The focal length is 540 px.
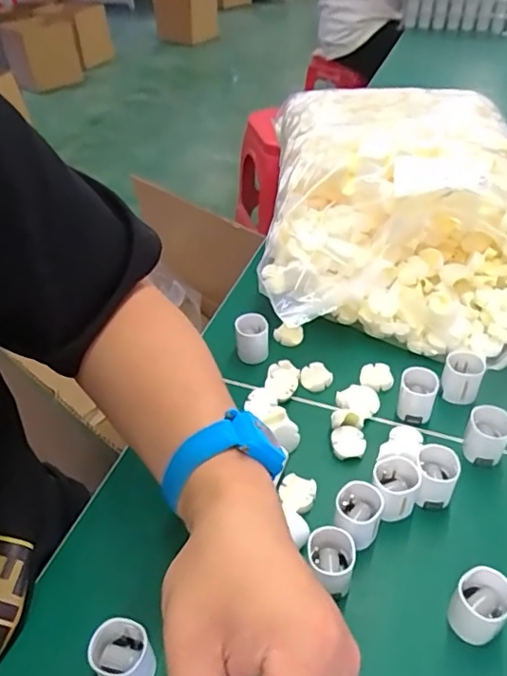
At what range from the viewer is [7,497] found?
46.5 cm

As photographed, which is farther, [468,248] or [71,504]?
[468,248]

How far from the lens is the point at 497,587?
0.310 meters

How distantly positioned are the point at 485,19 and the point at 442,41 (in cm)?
11.1

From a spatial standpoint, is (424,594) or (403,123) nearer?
(424,594)

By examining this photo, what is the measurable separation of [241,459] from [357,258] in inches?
10.93

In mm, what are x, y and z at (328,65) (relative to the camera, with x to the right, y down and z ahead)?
(283, -1037, 2059)

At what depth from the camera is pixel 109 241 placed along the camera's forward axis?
33.6 cm

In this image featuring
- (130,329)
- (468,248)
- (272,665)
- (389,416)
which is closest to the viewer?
(272,665)

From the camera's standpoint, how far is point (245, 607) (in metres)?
0.205

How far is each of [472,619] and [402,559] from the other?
62 mm

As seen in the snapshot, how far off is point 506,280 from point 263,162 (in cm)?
116.9

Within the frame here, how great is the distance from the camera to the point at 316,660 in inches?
7.38

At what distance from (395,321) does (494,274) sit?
11.6 centimetres

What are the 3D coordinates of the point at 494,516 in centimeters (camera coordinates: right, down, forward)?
(17.5, 13.0, 39.4)

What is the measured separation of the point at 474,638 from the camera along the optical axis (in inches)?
12.41

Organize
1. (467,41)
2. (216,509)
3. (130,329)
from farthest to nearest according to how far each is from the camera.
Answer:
(467,41) → (130,329) → (216,509)

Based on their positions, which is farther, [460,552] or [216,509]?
[460,552]

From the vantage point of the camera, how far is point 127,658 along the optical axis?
30.2cm

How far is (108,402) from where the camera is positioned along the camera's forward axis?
35.6 cm

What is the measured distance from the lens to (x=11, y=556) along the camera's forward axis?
33.4 cm

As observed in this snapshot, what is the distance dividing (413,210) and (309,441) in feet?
0.724

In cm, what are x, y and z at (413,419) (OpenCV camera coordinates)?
(12.8, 6.5, 43.4)
